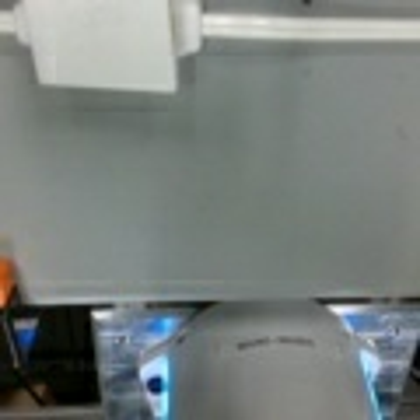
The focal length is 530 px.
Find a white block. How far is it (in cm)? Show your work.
Pixel: (99, 43)
Endpoints: (29, 47), (169, 47)
Apparent size = 169 - 29 = 140 px
Real size: about 4.2 cm
Distance from the camera = focal length * real size / apparent size = 530 * 4.2 / 140 = 15.9 cm
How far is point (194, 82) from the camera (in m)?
0.192
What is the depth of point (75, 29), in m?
0.157
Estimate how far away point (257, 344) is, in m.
0.357
